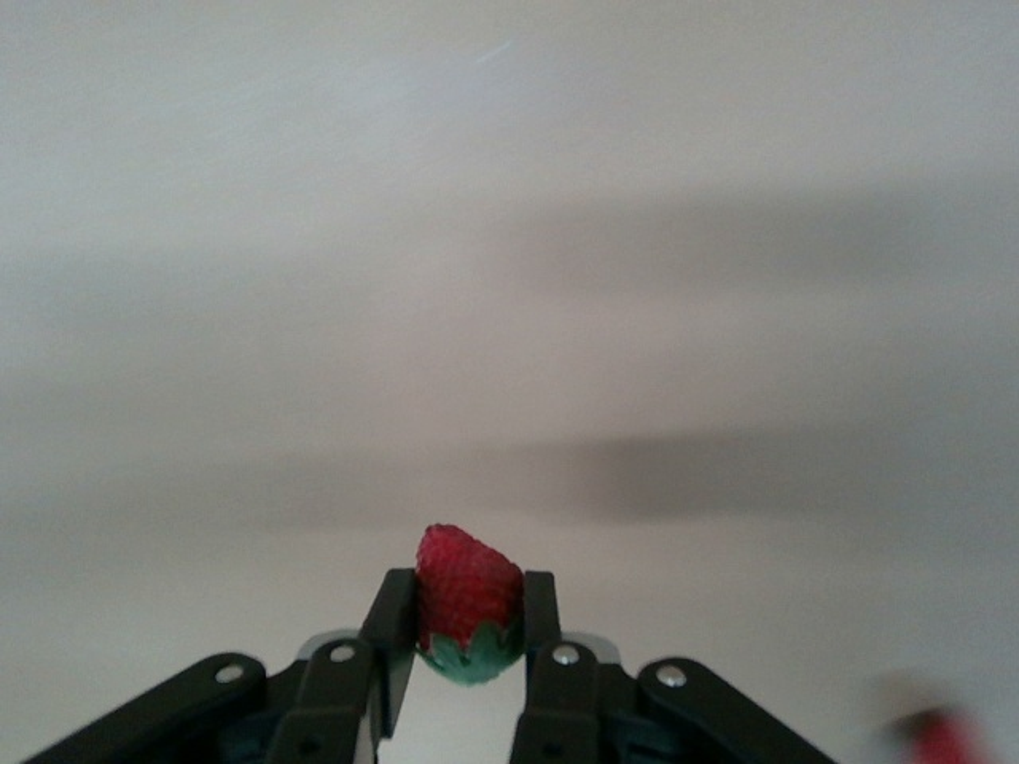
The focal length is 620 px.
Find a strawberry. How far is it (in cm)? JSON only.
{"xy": [468, 584], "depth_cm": 15.1}
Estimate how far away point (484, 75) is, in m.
0.205
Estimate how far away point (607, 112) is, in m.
0.205
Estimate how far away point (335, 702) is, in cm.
10.1
